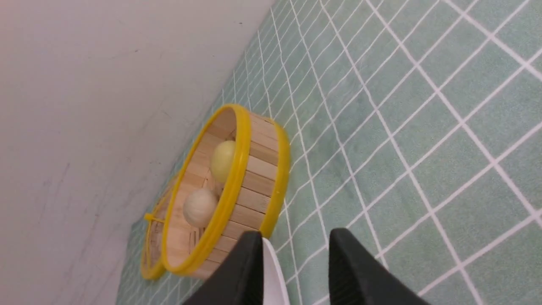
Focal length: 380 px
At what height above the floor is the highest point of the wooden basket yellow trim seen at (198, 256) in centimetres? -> 6.5 cm
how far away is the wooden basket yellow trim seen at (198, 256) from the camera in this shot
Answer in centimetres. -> 41.5 cm
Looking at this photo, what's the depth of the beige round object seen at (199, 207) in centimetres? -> 53.1 cm
